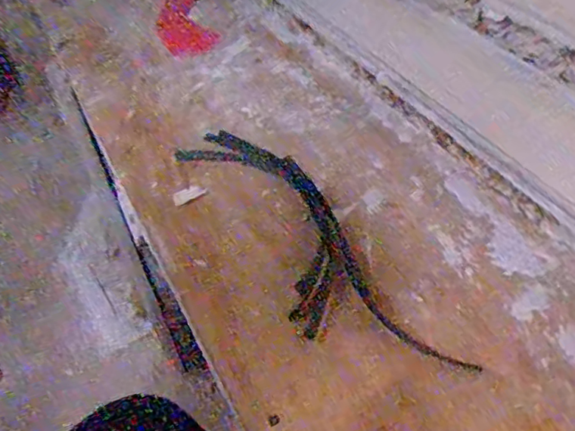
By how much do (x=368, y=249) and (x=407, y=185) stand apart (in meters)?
0.09

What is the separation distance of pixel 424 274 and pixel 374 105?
23.3 centimetres

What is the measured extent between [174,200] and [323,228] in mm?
152

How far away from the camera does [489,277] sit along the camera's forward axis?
46.2cm

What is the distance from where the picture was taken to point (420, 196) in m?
0.54

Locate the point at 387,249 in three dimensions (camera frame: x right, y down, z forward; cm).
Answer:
(8.8, 3.0, 49.1)

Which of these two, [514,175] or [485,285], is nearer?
[485,285]

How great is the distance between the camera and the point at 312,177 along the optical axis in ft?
1.83

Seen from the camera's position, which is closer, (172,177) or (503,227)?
(503,227)

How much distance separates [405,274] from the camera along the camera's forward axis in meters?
0.47

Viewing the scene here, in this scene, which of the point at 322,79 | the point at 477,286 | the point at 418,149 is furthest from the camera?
the point at 322,79

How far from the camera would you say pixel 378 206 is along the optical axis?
1.737ft

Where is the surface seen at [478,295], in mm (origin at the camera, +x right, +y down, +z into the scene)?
(154, 64, 451)

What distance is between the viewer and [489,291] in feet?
1.49

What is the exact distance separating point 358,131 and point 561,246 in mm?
233

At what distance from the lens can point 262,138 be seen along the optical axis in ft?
2.04

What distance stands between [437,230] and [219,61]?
39.2cm

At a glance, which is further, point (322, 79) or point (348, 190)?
point (322, 79)

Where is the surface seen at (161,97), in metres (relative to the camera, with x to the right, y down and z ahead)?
(-0.157, -0.148, 0.699)

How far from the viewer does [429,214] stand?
51.8 centimetres

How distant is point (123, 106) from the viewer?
70.8cm

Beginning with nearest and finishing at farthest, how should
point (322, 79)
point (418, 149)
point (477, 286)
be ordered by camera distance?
point (477, 286), point (418, 149), point (322, 79)

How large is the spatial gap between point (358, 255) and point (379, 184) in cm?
9.1
